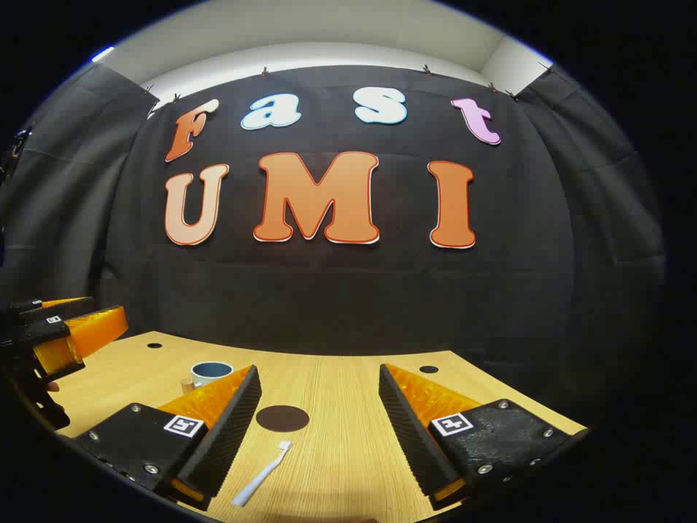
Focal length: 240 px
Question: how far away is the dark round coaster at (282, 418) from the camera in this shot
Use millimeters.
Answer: I'd estimate 314 mm.

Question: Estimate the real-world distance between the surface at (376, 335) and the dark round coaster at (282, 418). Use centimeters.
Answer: That's roughly 40.8 cm.

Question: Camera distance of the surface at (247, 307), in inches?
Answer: The surface at (247, 307) sits about 25.9 in away.

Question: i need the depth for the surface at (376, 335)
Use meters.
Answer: That's 0.665 m.

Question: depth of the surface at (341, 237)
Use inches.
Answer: 25.2 in or so.

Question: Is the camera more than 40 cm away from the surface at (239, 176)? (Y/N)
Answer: Y

